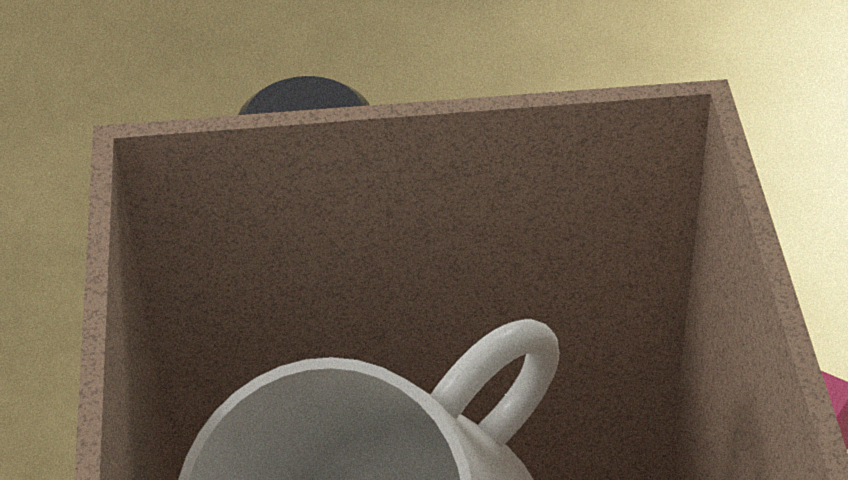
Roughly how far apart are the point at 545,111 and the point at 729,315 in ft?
0.282

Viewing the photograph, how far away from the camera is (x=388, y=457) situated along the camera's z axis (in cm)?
61.5

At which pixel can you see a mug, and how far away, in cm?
(377,419), 60.6 cm

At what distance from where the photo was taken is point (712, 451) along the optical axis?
0.640 metres

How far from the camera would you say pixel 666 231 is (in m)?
0.638

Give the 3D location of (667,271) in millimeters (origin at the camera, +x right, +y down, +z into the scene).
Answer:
(83, 11, 651)

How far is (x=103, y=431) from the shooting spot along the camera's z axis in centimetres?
50.7

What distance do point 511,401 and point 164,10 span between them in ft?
1.553

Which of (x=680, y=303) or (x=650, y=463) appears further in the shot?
(x=650, y=463)

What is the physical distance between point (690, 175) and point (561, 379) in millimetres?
103

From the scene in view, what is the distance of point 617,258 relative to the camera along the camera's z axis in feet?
2.115

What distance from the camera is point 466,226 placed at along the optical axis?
2.060 ft

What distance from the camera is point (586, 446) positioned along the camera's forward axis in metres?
0.713

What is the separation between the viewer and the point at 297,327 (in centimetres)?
65.4

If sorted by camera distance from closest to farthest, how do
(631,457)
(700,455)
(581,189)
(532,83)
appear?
(581,189) < (700,455) < (631,457) < (532,83)

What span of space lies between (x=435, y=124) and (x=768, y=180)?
335mm

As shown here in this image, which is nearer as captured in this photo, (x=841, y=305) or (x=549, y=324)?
(x=549, y=324)

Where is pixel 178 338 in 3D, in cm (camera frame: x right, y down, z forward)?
(-8.4, 3.4, 65.3)
